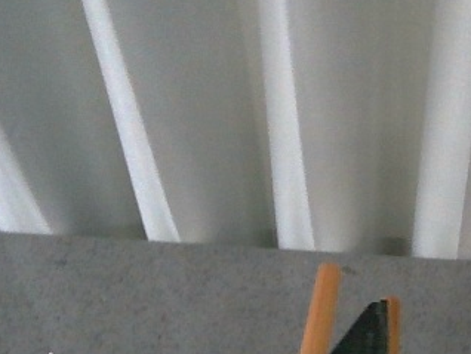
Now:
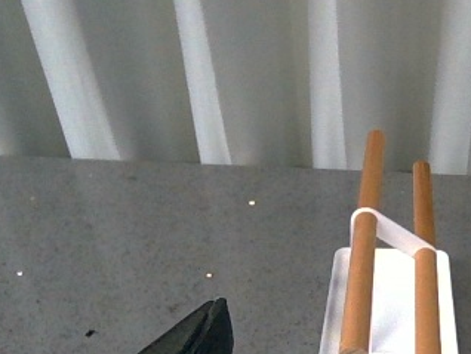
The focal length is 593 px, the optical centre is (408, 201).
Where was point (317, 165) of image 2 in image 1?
[282, 245]
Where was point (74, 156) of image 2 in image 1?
[1, 229]
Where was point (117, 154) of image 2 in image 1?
[48, 229]
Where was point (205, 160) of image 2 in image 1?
[152, 237]
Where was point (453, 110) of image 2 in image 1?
[441, 190]
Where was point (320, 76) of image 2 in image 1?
[280, 150]
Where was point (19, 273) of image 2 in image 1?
out of view
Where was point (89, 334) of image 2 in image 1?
out of view
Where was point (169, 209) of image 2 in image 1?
[98, 311]
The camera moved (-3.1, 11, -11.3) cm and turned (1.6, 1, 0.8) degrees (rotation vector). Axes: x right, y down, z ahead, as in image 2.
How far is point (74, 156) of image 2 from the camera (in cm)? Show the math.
Same point in image 1: (1, 229)
Lens distortion: too large to triangulate
Depth ~ 73.6 cm
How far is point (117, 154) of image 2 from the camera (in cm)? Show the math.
Same point in image 1: (48, 229)
Lens distortion: small
Without the rotation = (48, 229) rotated by (-1.6, -1, -0.8) degrees = (34, 251)
Parallax in y = 251 - 154 = 97 px
Pixels from centre = 251 - 201 = 50 px
Depth = (focal length * move down - pixels from centre * move ahead) / parallax = (593 * 11 - 50 * (-11.3)) / 97 = (6523 - (-565)) / 97 = 7088 / 97 = 73.1 cm
